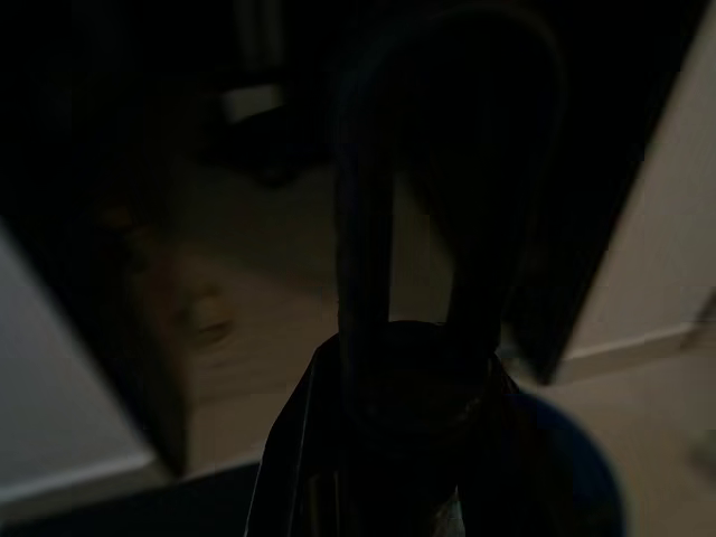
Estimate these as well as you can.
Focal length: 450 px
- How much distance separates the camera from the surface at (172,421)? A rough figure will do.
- 33 in
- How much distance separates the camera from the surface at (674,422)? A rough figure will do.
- 34 in
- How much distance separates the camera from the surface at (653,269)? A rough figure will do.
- 31 in
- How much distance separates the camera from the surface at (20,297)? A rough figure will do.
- 21 in
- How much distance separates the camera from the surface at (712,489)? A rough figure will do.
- 32 in
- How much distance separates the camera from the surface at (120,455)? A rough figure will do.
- 31 in
